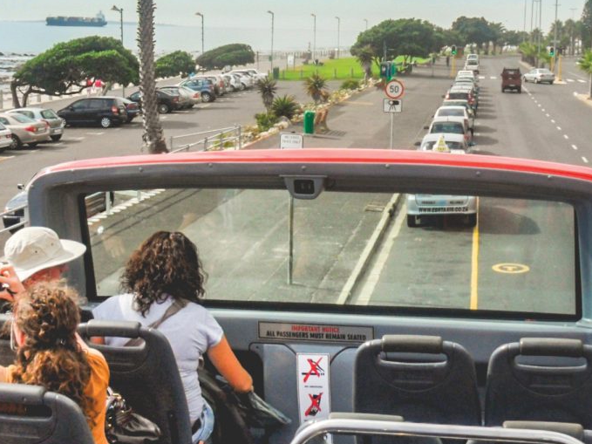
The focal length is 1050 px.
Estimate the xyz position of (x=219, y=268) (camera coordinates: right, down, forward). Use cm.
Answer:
(-45, 27, 623)

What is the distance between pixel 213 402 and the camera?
5357 mm

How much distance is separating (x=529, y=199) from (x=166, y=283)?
1.83m

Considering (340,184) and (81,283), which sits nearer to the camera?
(340,184)

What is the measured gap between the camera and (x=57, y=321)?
3943 millimetres

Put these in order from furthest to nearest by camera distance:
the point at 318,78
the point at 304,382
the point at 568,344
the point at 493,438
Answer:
the point at 318,78 → the point at 304,382 → the point at 568,344 → the point at 493,438

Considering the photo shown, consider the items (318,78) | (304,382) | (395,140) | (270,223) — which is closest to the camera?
(304,382)

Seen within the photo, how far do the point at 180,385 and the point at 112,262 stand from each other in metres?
1.69

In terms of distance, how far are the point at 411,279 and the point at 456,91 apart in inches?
2102

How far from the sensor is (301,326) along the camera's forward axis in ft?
18.7

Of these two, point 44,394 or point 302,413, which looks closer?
point 44,394

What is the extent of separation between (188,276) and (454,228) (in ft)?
6.31

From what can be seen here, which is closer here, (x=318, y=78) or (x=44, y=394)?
(x=44, y=394)

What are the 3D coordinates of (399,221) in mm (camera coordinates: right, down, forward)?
(789, -7, 7947)

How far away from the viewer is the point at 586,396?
188 inches

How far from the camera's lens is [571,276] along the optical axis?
5491 millimetres

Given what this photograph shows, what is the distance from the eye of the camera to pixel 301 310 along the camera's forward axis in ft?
19.3

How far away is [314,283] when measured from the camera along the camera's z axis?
21.4 feet

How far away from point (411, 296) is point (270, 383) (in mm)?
1056

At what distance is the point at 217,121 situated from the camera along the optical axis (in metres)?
56.7

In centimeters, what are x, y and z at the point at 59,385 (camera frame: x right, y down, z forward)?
(-88, 61, 395)

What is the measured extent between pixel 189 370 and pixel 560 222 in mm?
2011

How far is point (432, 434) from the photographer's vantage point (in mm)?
3448
